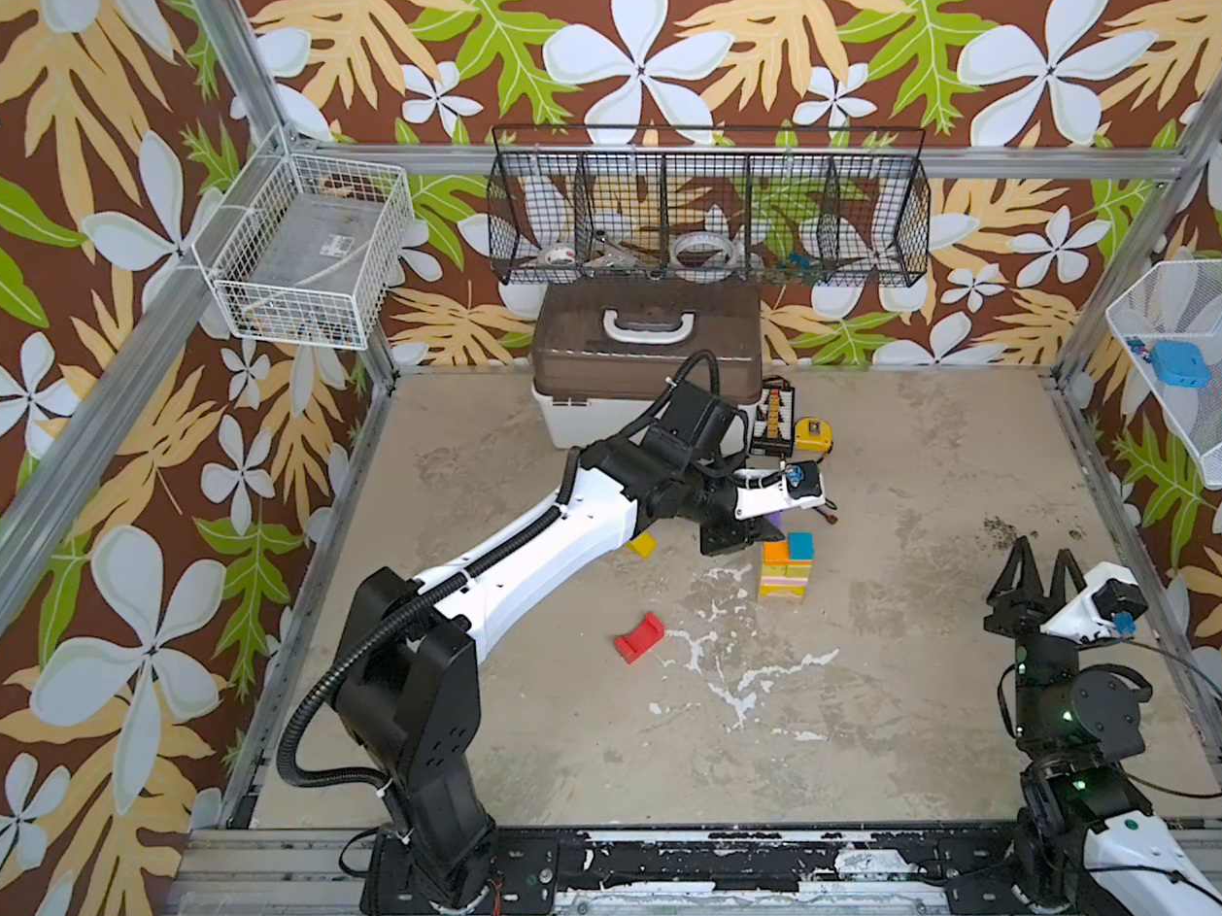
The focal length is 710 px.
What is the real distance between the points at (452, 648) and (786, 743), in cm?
53.2
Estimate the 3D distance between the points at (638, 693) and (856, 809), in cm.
28.6
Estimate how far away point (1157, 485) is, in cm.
103.5
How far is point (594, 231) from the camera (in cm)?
101.5
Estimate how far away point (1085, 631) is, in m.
0.663
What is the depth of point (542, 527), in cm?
53.8
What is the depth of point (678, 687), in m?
0.888
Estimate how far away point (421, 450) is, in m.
1.133
